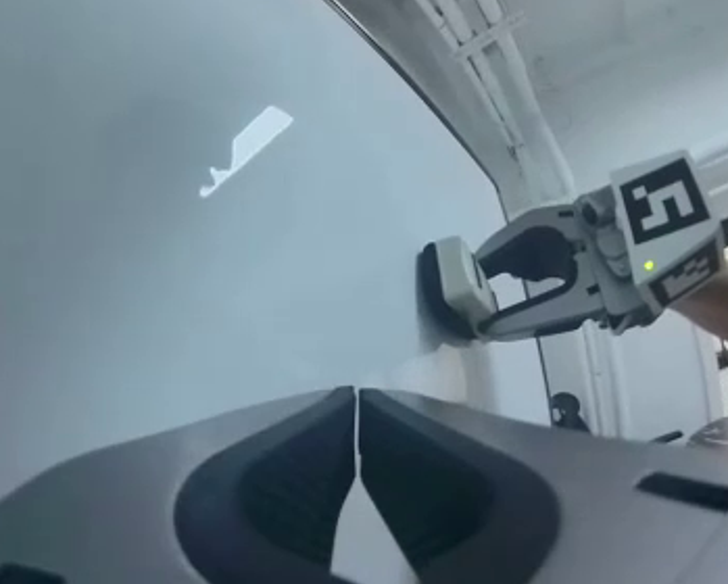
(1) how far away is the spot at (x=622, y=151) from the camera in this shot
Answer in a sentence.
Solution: The spot at (x=622, y=151) sits 1.666 metres from the camera.
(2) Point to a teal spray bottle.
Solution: I'd need a view that shows the teal spray bottle, and this one doesn't.
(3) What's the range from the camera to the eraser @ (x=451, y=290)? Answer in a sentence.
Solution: The image puts the eraser @ (x=451, y=290) at a depth of 0.220 metres.
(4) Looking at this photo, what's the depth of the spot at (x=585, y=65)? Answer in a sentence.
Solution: The distance from the camera to the spot at (x=585, y=65) is 1.812 metres.
